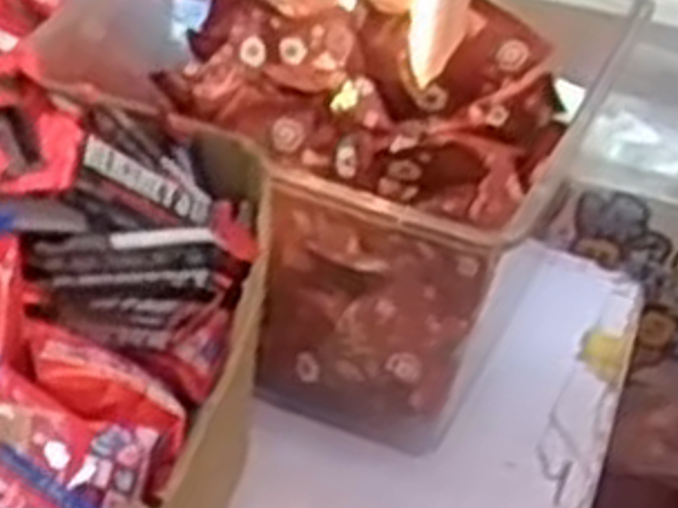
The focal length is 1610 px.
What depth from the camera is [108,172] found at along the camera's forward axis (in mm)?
598

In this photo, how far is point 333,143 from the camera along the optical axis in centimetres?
84.6

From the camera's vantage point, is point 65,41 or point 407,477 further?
point 65,41

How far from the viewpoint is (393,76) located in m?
0.88

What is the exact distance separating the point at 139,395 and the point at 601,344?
0.38m

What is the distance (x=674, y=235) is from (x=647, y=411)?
4.91 inches

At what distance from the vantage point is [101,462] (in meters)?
0.51

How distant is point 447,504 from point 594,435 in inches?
3.67

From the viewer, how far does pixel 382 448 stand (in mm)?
778

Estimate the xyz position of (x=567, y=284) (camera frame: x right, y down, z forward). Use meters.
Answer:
(0.125, 0.017, 0.882)

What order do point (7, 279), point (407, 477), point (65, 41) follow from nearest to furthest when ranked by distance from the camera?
point (7, 279)
point (407, 477)
point (65, 41)

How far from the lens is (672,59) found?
0.85 metres

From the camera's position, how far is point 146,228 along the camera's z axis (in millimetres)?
591

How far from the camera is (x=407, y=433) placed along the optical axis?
30.43 inches

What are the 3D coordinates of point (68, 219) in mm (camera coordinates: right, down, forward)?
(-99, -13, 586)

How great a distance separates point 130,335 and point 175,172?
120mm

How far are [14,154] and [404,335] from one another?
0.22 metres

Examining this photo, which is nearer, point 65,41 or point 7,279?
point 7,279

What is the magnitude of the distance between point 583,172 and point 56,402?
47.6cm

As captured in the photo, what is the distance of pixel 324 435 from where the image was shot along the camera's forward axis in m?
0.78

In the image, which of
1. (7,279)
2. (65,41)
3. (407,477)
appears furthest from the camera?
(65,41)

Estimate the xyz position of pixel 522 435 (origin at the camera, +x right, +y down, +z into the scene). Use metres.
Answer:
(0.090, 0.089, 0.783)
